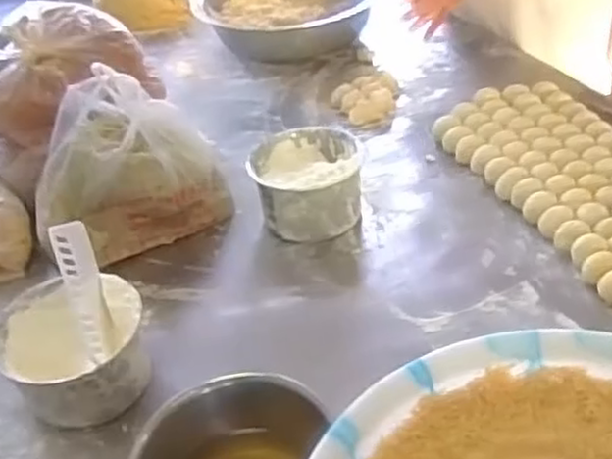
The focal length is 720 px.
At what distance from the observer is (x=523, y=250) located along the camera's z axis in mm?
870

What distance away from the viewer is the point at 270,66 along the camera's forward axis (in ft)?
4.420

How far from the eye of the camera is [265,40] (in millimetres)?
1327

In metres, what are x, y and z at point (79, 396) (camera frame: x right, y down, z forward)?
(-0.221, 0.165, 0.704)

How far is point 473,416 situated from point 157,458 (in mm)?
287

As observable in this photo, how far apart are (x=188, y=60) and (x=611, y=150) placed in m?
0.831

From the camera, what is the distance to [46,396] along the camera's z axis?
707 millimetres

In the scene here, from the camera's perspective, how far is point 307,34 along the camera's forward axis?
1302 millimetres

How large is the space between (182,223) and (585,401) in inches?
22.23

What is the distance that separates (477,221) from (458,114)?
0.748ft

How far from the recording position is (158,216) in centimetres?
92.6

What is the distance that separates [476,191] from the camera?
39.05 inches

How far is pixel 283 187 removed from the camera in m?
0.888

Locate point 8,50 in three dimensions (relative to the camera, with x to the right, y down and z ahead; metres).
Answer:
(-0.413, -0.247, 1.030)

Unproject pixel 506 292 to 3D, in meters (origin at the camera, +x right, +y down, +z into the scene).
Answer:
(0.228, 0.073, 0.810)

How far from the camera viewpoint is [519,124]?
104.6 centimetres
